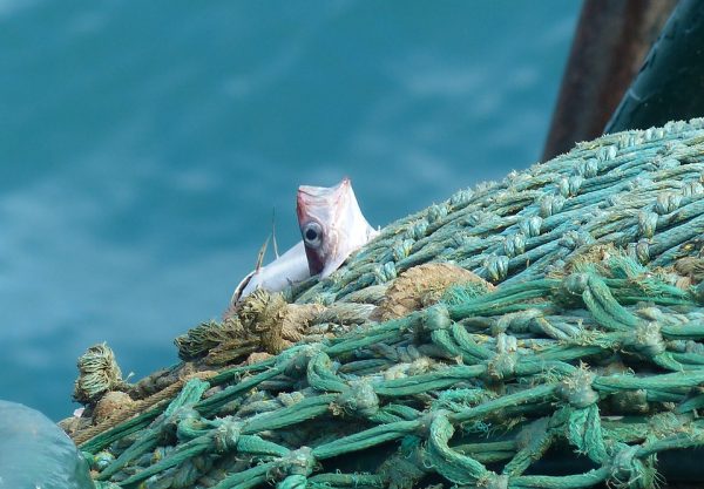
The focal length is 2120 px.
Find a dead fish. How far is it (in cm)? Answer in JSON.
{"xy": [318, 242], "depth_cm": 194.7}
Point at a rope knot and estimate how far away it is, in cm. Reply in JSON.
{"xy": [503, 358], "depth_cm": 145.2}
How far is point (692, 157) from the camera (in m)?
1.780
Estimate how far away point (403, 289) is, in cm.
163.9
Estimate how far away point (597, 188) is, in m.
1.791
